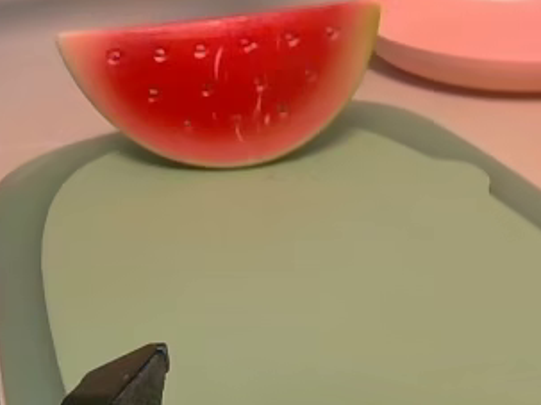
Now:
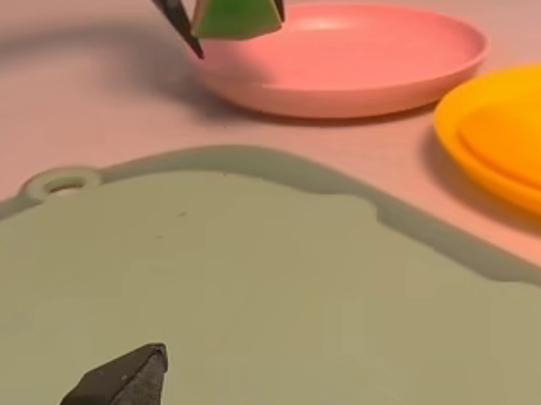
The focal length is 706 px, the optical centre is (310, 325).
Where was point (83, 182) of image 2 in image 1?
hidden
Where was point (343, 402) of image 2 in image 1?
[406, 361]
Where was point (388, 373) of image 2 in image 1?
[459, 342]
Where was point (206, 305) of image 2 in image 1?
[303, 250]
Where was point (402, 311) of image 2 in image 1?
[494, 286]
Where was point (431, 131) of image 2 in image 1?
out of view
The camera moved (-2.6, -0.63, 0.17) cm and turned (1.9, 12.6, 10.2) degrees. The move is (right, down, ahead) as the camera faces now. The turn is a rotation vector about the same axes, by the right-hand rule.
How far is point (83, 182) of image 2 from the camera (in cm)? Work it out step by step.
Same point in image 1: hidden, so can't triangulate
Depth ~ 33.7 cm
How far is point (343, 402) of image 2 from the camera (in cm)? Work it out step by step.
Same point in image 1: (406, 361)
Lens distortion: small
Corrected for the turn = (406, 361) rotated by (-1.9, -12.6, -10.2) degrees = (258, 380)
Disparity in x = 258 - 343 = -85 px
Pixels from centre = 258 - 310 = -52 px
Depth = (focal length * move right - pixels from centre * move ahead) / disparity = (706 * (-2.6) - (-52) * 0.17) / (-85) = (-1835.6 - (-8.84)) / (-85) = -1826.76 / (-85) = 21.5 cm
